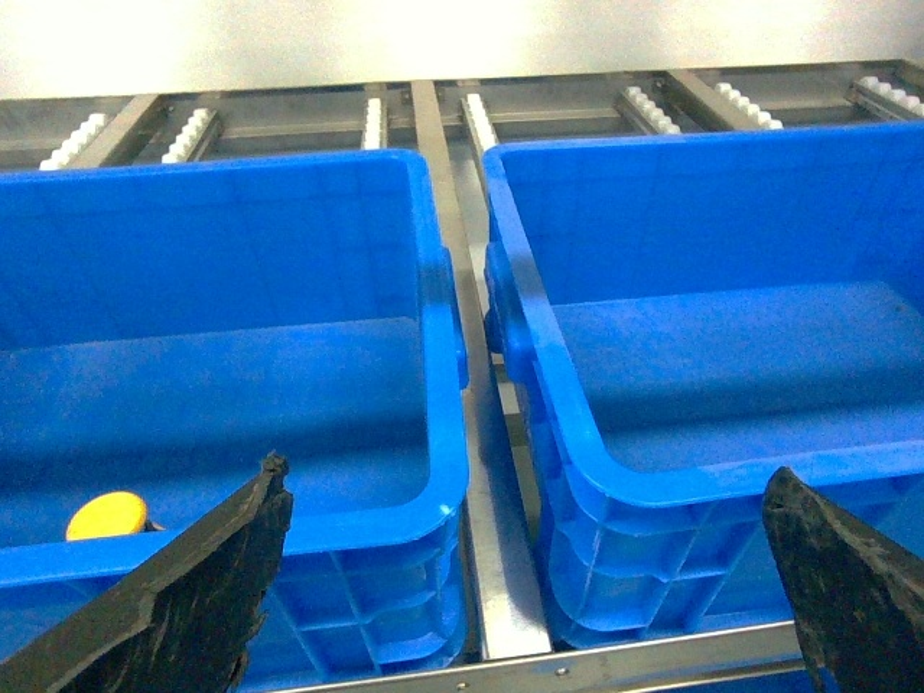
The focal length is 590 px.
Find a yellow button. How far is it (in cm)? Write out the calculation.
Location: (109, 516)
Endpoints: (70, 518), (148, 510)
Size in pixels = √((148 - 70)² + (518 - 510)²) = 78 px
Real size ≈ 3.8 cm
Distance from the camera = focal length × real size / size in pixels = 590 × 3.8 / 78 = 28.7 cm
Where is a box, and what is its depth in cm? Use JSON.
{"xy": [433, 289], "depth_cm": 31.4}
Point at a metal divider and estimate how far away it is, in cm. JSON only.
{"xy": [485, 477], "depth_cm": 39.7}
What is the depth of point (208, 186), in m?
0.424
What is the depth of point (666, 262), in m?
0.530
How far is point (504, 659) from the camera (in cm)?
31.0
